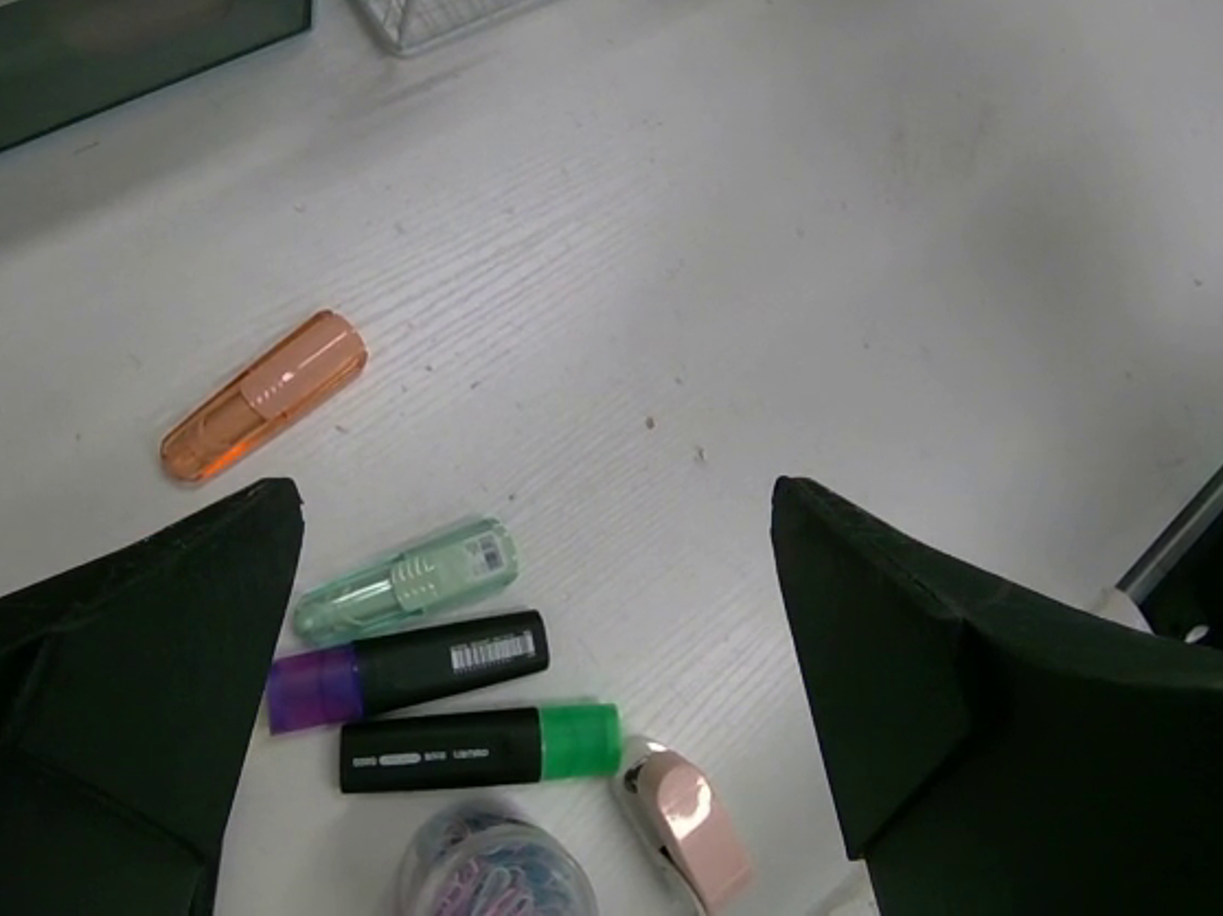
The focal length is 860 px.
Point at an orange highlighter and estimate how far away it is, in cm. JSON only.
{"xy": [321, 358], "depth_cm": 32.8}
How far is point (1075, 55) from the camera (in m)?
0.508
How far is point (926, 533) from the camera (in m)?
0.404
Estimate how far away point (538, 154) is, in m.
0.388
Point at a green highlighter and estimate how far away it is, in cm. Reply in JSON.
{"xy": [461, 566], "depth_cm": 32.6}
